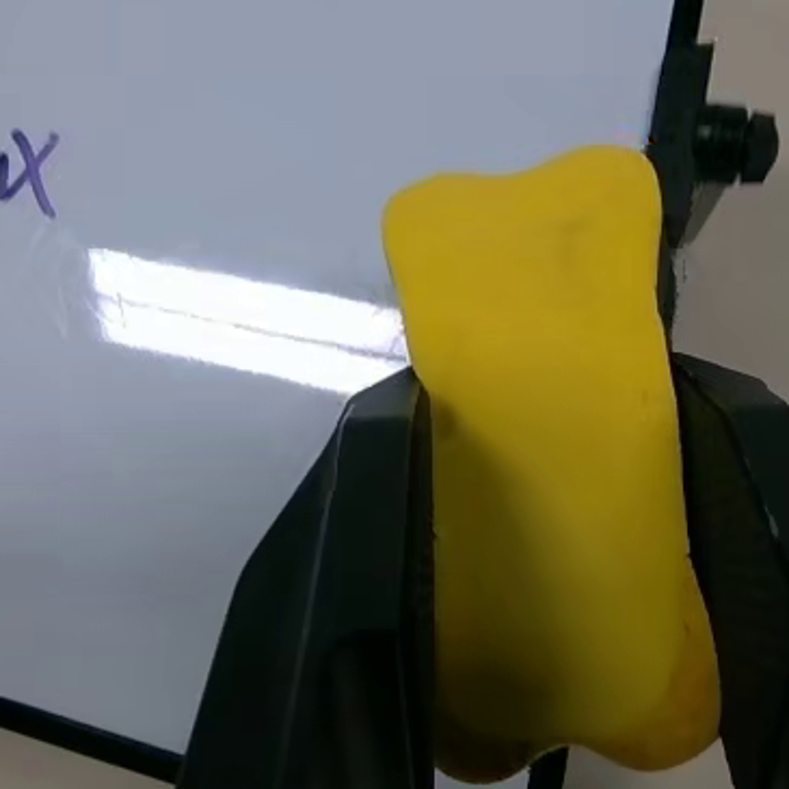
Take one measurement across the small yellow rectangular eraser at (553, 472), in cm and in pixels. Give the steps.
Physical size ≈ 6.2 cm
Opposite edges: (522, 174), (582, 746)
Size in the image = √((582 − 522)² + (746 − 174)²) = 575 px
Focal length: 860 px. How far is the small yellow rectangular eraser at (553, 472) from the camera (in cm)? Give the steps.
Distance = focal length × physical size / size in the image = 860 × 6.2 / 575 = 9.3 cm
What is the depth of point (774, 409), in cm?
8.0
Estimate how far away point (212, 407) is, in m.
0.15
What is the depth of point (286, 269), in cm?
15.4
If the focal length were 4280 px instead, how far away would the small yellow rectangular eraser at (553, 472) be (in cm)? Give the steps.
Distance = focal length × physical size / size in the image = 4280 × 6.2 / 575 = 46.1 cm
